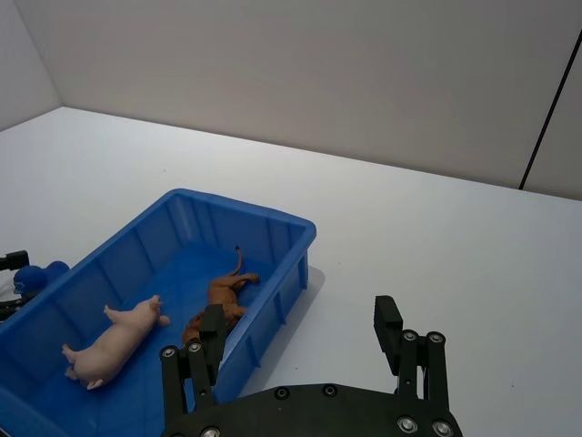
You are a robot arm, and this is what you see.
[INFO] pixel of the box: column 273, row 217
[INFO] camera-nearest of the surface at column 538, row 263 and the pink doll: pink doll
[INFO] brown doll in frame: Yes.
